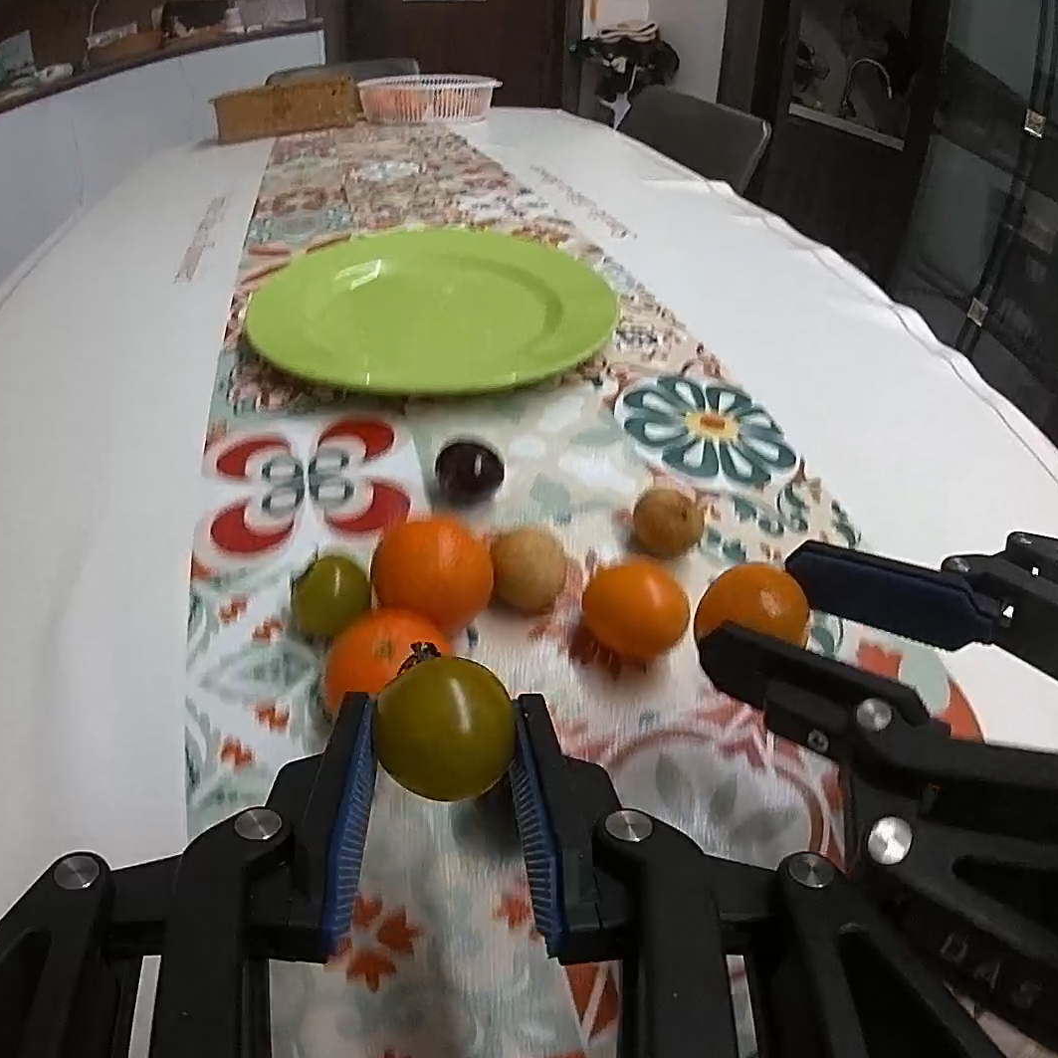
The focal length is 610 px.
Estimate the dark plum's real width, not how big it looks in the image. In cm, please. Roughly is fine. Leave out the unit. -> 3
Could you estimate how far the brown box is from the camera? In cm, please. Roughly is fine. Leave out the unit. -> 84
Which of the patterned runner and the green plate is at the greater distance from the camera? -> green plate
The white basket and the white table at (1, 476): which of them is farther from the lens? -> white basket
